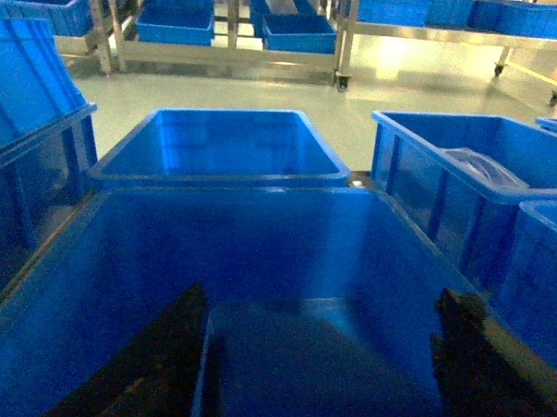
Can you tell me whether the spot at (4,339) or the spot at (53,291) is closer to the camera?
The spot at (4,339) is closest.
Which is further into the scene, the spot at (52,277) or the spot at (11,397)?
It's the spot at (52,277).
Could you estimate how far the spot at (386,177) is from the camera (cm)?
81.6 cm from the camera.
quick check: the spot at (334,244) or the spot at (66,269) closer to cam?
The spot at (66,269) is in front.
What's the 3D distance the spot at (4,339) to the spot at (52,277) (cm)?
They're about 6.5 cm apart.
